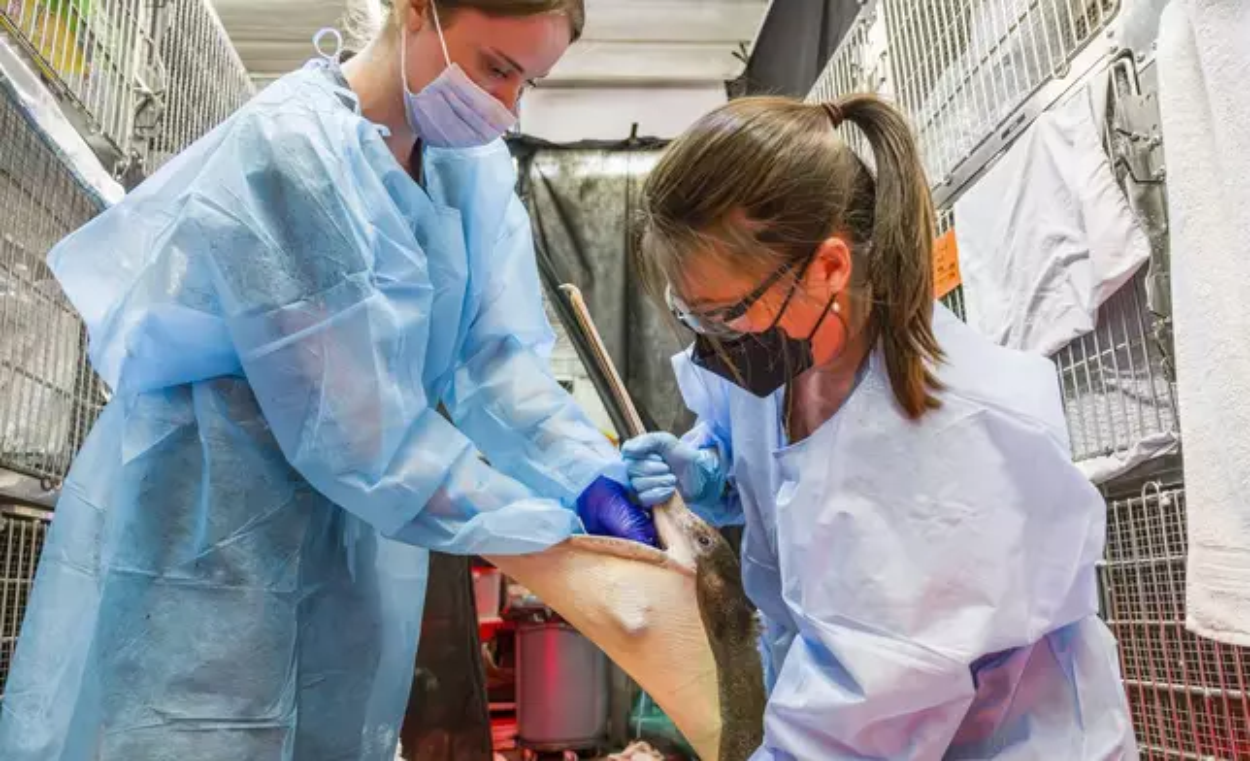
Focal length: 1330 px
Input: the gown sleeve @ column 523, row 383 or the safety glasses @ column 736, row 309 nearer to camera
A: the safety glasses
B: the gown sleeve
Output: A
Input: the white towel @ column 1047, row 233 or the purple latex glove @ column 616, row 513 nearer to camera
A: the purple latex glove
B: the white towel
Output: A
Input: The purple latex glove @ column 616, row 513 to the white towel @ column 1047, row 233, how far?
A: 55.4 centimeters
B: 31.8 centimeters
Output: A
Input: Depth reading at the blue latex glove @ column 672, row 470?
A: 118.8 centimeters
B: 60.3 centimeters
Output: A
